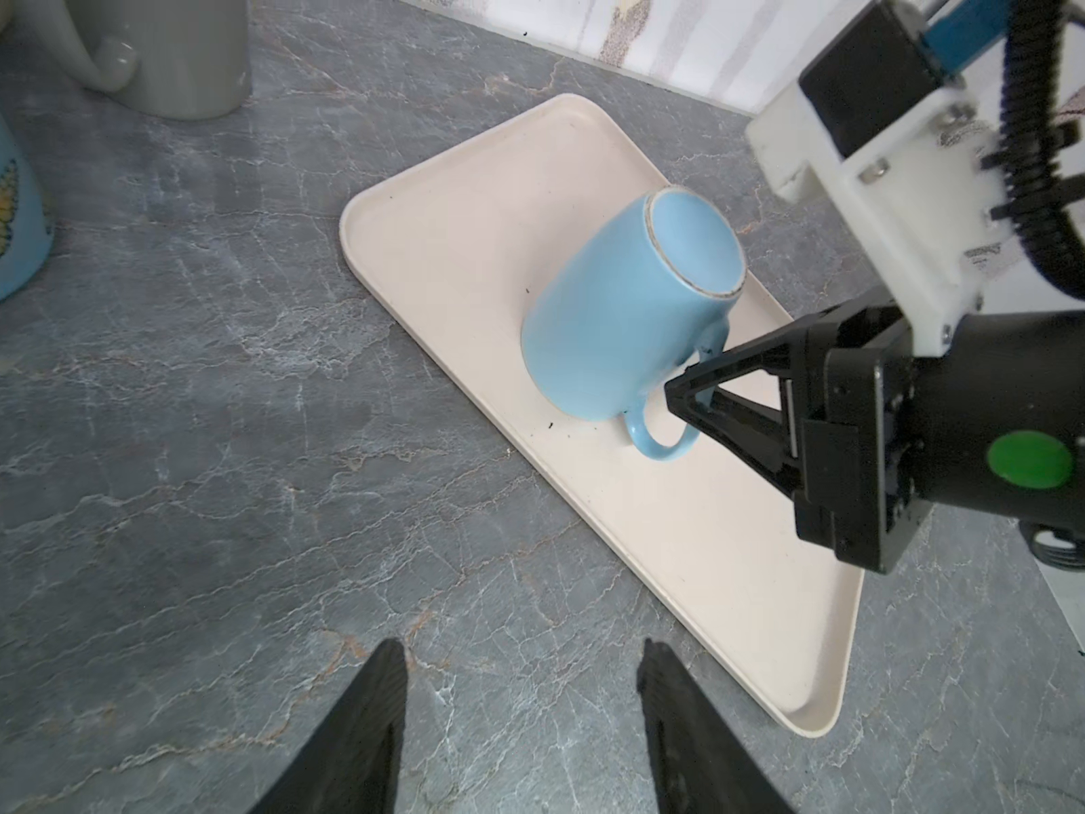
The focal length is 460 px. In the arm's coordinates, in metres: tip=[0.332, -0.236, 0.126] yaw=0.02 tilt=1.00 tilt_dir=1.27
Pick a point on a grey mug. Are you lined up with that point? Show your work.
Grey mug: at (179, 64)
Spot straight below the gripper: (401, 650)
Offset right in the picture ≈ -0.137 m
Offset up in the picture ≈ 0.230 m
Picture right, in the arm's axes = (cos(yaw), sin(yaw)) = (cos(0.02), sin(0.02)) = (1.000, 0.020)
Picture up, in the arm's axes = (-sin(yaw), cos(yaw)) = (-0.020, 1.000)
Move = offset right × picture right + offset up × picture up = -0.137 × (1.000, 0.020) + 0.230 × (-0.020, 1.000) = (-0.142, 0.227) m
Goal = tip + move = (0.332, -0.236) + (-0.142, 0.227) = (0.190, -0.009) m
Distance to move = √((-0.142)² + 0.227²) = 0.268 m
Lined up (within 0.02 m)? 0.268 ≥ 0.02, so no
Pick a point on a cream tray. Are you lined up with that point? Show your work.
Cream tray: at (461, 211)
Spot straight below the gripper: (401, 650)
Offset right in the picture ≈ 0.009 m
Offset up in the picture ≈ 0.230 m
Picture right, in the arm's axes = (cos(yaw), sin(yaw)) = (cos(0.02), sin(0.02)) = (1.000, 0.020)
Picture up, in the arm's axes = (-sin(yaw), cos(yaw)) = (-0.020, 1.000)
Move = offset right × picture right + offset up × picture up = 0.009 × (1.000, 0.020) + 0.230 × (-0.020, 1.000) = (0.004, 0.230) m
Goal = tip + move = (0.332, -0.236) + (0.004, 0.230) = (0.336, -0.006) m
Distance to move = √(0.004² + 0.230²) = 0.230 m
Lined up (within 0.02 m)? 0.230 ≥ 0.02, so no
